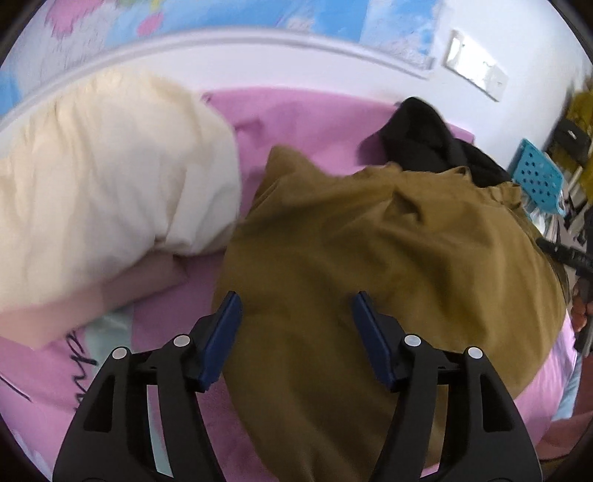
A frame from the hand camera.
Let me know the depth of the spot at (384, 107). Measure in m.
0.285 meters.

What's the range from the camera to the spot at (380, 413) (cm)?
7.6 centimeters.

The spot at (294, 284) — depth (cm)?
12.0 centimeters.

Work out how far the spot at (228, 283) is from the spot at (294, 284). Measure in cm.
3.7 centimeters.

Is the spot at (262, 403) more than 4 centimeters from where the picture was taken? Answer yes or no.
Yes.

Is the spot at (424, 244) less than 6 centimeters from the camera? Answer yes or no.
No.

